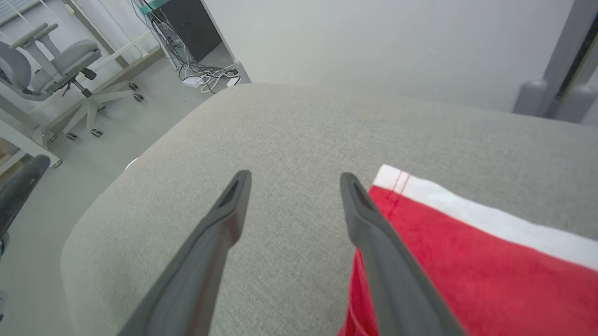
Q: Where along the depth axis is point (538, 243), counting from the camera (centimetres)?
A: 16.0cm
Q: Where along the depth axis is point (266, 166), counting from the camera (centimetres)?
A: 30.1cm
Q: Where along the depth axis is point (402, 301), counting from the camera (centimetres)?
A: 5.8cm
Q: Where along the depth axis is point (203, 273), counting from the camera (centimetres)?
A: 6.2cm
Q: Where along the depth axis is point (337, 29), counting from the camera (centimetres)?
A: 59.5cm
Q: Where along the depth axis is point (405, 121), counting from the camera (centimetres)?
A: 28.7cm
